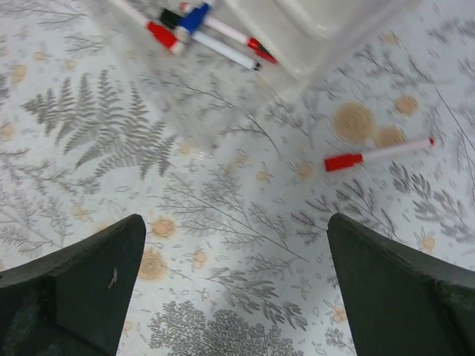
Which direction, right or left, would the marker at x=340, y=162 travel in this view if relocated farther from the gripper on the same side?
right
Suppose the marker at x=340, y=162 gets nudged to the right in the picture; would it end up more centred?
no
